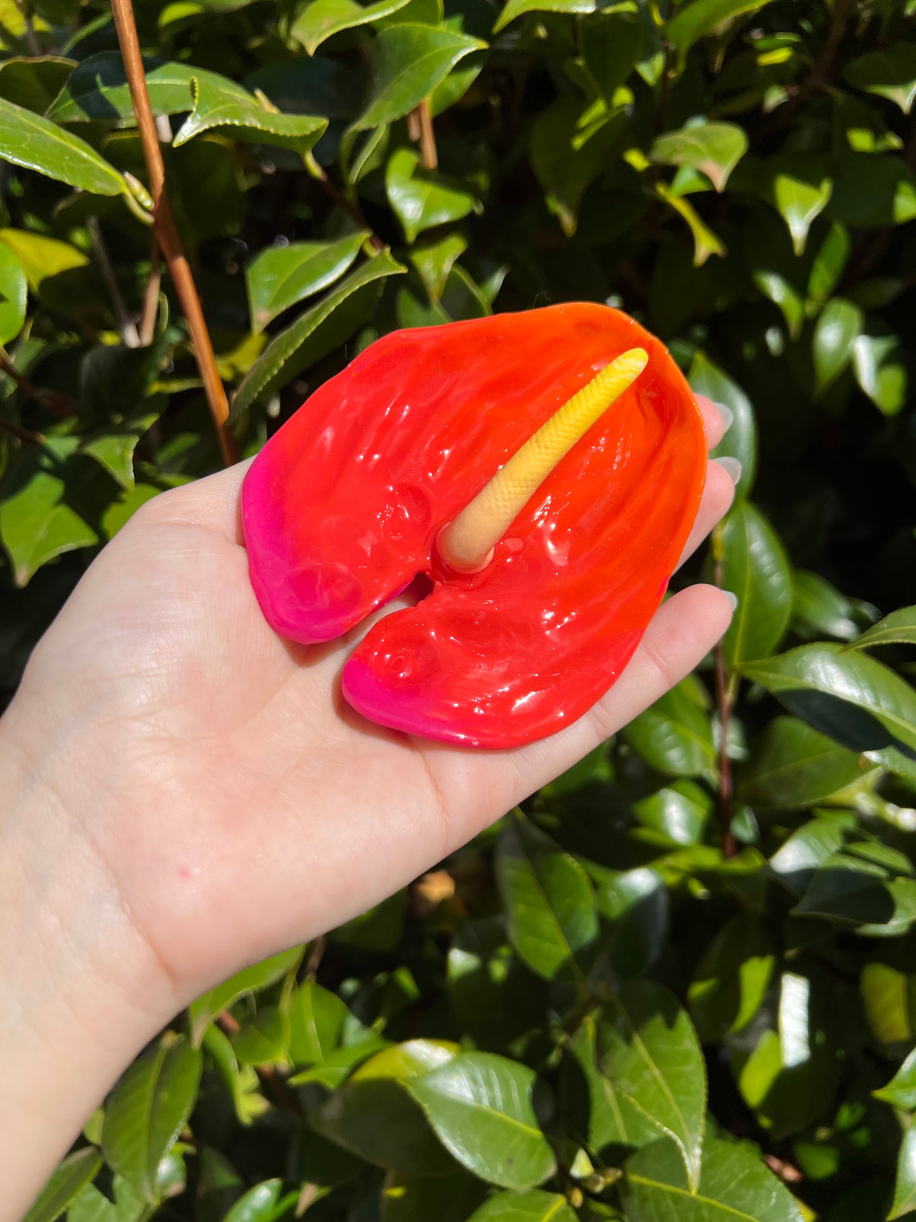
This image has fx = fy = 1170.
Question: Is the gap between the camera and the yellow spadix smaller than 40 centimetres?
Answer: Yes.

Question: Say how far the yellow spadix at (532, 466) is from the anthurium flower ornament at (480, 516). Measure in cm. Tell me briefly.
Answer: Roughly 1.3 centimetres.

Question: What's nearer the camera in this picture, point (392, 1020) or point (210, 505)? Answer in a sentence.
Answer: Point (210, 505) is nearer.

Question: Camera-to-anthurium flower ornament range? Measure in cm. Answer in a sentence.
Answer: It's about 21.2 centimetres away.

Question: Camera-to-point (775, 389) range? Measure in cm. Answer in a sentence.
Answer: It's roughly 25.8 centimetres from the lens.

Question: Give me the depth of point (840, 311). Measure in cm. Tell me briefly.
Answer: About 23.4 centimetres from the camera.

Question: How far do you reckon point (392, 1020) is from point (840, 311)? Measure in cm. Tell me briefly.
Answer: Around 17.8 centimetres.

